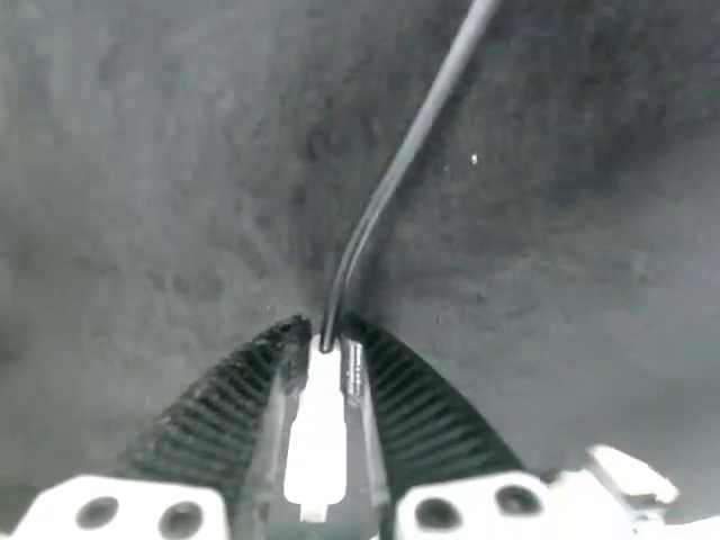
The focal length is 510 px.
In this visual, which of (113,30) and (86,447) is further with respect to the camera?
(86,447)

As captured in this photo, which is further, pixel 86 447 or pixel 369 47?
pixel 86 447

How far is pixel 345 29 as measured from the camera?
3.36 inches

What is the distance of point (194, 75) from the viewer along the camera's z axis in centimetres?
8.9

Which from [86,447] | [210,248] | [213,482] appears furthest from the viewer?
[86,447]

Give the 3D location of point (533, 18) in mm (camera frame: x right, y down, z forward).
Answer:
(30, -41, 86)

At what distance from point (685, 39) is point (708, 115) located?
1.8 cm

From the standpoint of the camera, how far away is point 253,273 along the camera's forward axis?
0.391 ft

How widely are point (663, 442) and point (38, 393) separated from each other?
8.15 inches

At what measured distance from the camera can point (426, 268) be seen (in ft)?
0.40

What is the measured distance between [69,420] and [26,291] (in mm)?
54

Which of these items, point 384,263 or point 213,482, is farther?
point 384,263

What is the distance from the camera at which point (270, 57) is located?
0.09m

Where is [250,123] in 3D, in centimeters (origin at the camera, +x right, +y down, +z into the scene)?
(-1.9, -2.6, 9.5)

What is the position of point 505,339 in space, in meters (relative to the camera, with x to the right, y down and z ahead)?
(0.042, 0.021, 0.141)

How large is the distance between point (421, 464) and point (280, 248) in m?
0.05

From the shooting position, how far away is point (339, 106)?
0.308ft

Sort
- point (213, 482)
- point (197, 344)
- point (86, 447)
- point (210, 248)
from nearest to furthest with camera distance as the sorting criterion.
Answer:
point (213, 482), point (210, 248), point (197, 344), point (86, 447)

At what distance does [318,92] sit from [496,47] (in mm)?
32

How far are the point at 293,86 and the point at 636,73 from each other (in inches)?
2.45

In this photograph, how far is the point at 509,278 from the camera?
4.94 inches

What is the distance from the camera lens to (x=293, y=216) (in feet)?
0.36

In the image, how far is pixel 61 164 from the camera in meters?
0.10
